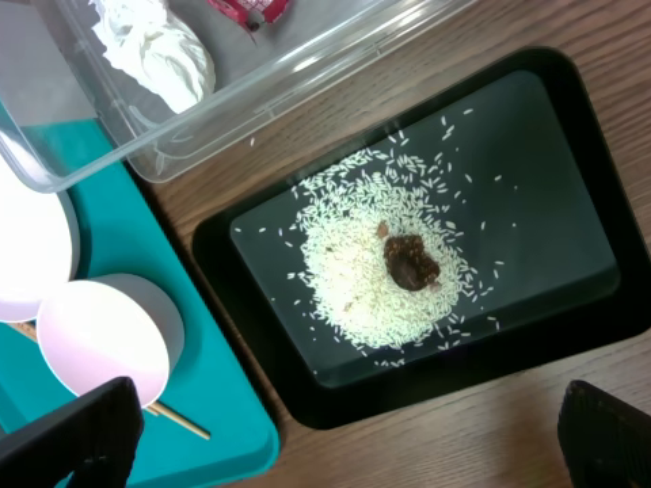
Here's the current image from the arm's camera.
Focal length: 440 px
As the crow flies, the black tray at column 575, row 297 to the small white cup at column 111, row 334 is 37.9 cm.
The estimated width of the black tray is 19.7 cm.
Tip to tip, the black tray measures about 28.4 cm.
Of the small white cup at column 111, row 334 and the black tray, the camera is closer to the black tray.
